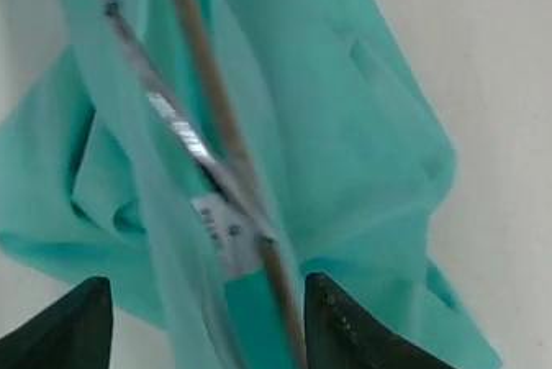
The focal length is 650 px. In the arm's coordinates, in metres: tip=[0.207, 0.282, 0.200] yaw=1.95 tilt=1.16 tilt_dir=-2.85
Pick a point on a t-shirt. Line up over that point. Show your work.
T-shirt: at (359, 154)
Spot straight below the gripper: (150, 345)
Offset right in the image ~ 0.098 m
Offset up in the image ~ 0.090 m
Image right, in the arm's axes = (cos(yaw), sin(yaw)) = (cos(1.95), sin(1.95)) = (-0.370, 0.929)
Image up, in the arm's axes = (-sin(yaw), cos(yaw)) = (-0.929, -0.370)
Move = offset right * image right + offset up * image up = 0.098 * (-0.370, 0.929) + 0.090 * (-0.929, -0.370) = (-0.120, 0.058) m
Goal = tip + move = (0.207, 0.282) + (-0.120, 0.058) = (0.087, 0.340) m
Length of the move = sqrt((-0.120)**2 + 0.058**2) = 0.133 m
Lined up to begin with (within 0.02 m)? 0.133 >= 0.02, so no
